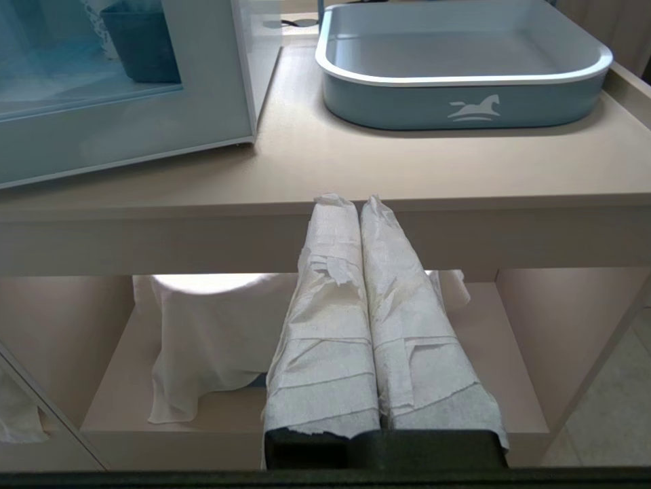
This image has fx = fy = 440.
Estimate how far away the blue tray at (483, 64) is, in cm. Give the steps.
Real size: about 32.6 cm
Endpoints: (320, 68), (613, 61)
Size in pixels = sqrt((613 - 320)^2 + (68 - 61)^2) = 293 px
Depth = focal length * real size / size in pixels = 440 * 32.6 / 293 = 49.0 cm
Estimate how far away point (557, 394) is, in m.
0.71
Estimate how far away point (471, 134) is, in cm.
49.2
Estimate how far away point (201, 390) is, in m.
0.79
